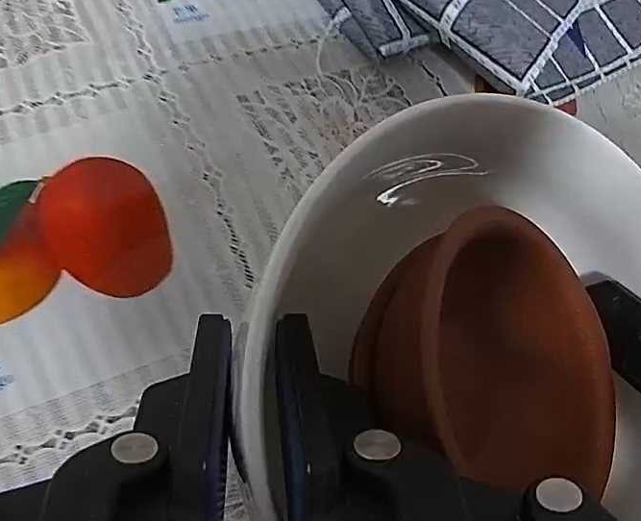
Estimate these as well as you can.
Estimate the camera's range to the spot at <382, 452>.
The spot at <382, 452> sits about 3.2 in away.
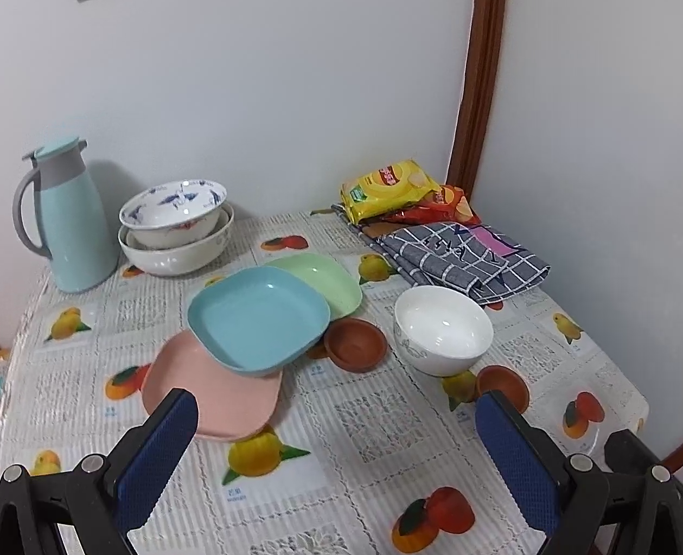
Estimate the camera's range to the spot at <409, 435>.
The spot at <409, 435> sits about 12.0 in away.
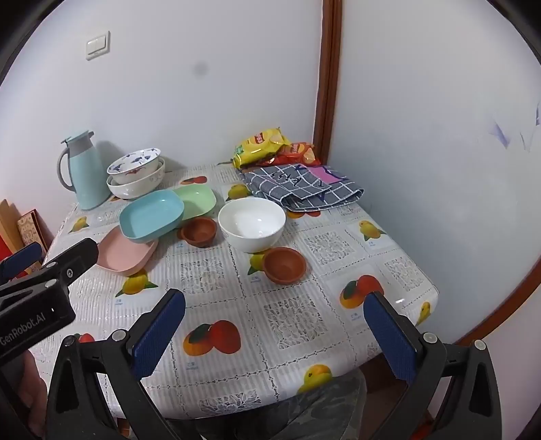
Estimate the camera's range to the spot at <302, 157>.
The spot at <302, 157> sits about 24.6 in away.
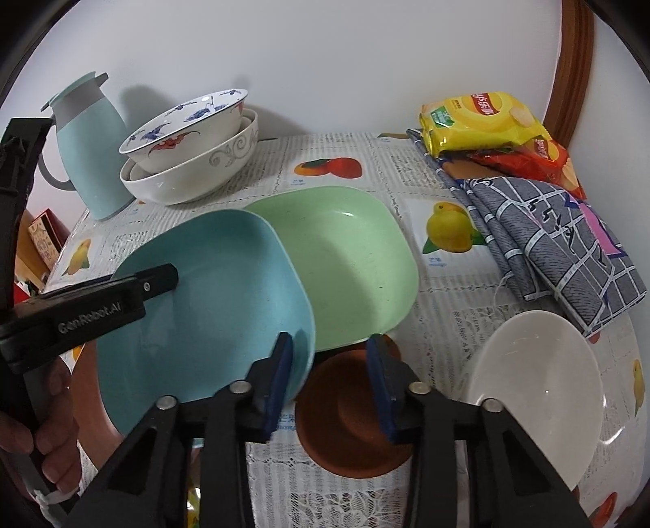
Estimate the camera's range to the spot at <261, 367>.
The spot at <261, 367> sits about 3.4 in away.
